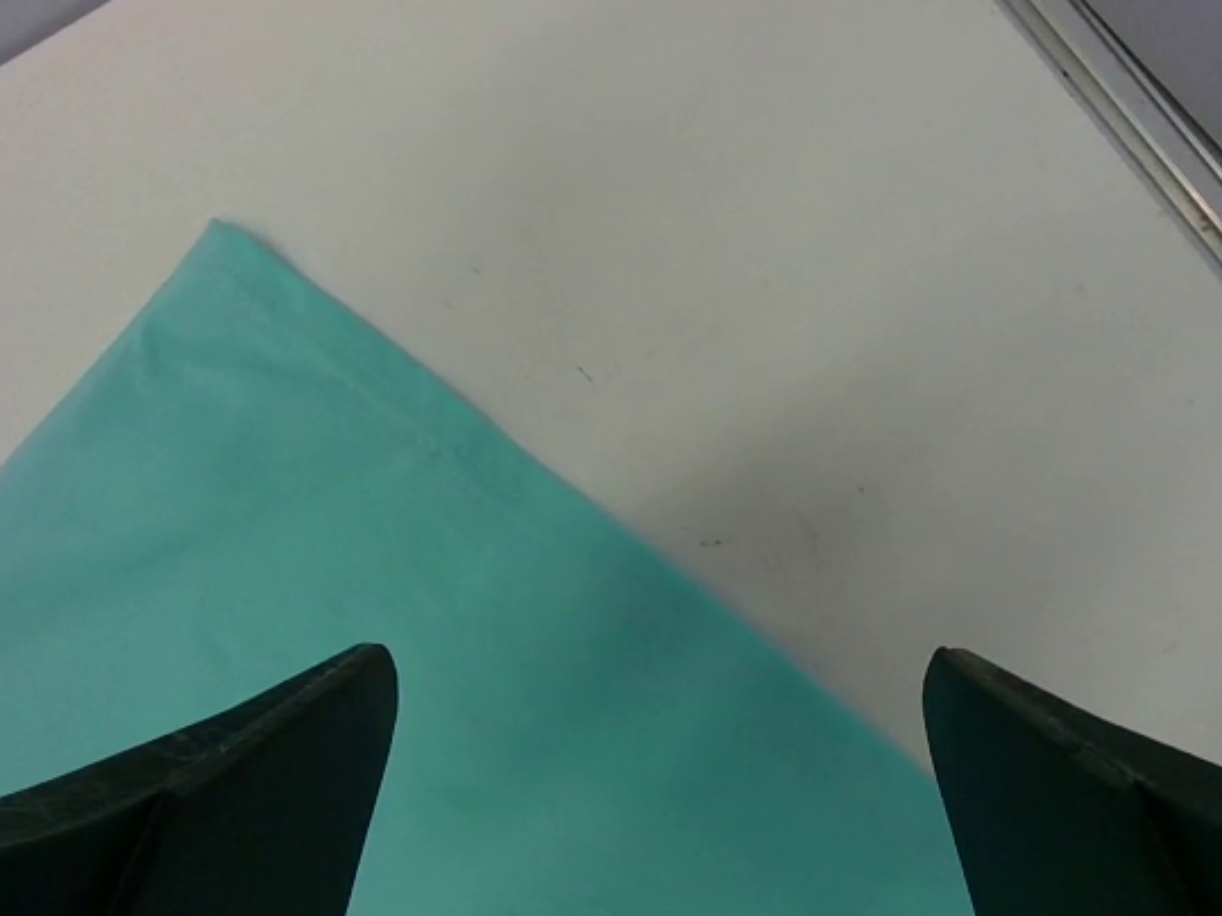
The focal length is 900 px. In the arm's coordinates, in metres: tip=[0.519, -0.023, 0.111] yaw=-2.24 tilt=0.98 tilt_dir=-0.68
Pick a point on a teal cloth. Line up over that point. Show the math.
Teal cloth: at (529, 704)
Where the gripper would land: (640, 648)
Offset right in the image ≈ -0.031 m
Offset up in the image ≈ -0.016 m
Image right, in the arm's axes = (cos(yaw), sin(yaw)) = (cos(-2.24), sin(-2.24)) = (-0.620, -0.784)
Image up, in the arm's axes = (-sin(yaw), cos(yaw)) = (0.784, -0.620)
Move = offset right × image right + offset up × image up = -0.031 × (-0.620, -0.784) + (-0.016) × (0.784, -0.620) = (0.007, 0.034) m
New position = tip + move = (0.519, -0.023) + (0.007, 0.034) = (0.526, 0.011) m
Length of the move = √(0.007² + 0.034²) = 0.035 m
Already lined up (within 0.02 m)? 0.035 ≥ 0.02, so no
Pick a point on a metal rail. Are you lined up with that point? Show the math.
Metal rail: at (1209, 184)
Where the gripper would land: (640, 648)
Offset right in the image ≈ 0.183 m
Offset up in the image ≈ 0.150 m
Image right, in the arm's axes = (cos(yaw), sin(yaw)) = (cos(-2.24), sin(-2.24)) = (-0.620, -0.784)
Image up, in the arm's axes = (-sin(yaw), cos(yaw)) = (0.784, -0.620)
Move = offset right × image right + offset up × image up = 0.183 × (-0.620, -0.784) + 0.150 × (0.784, -0.620) = (0.004, -0.236) m
New position = tip + move = (0.519, -0.023) + (0.004, -0.236) = (0.523, -0.259) m
Length of the move = √(0.004² + (-0.236)²) = 0.236 m
Lined up (within 0.02 m)? 0.236 ≥ 0.02, so no
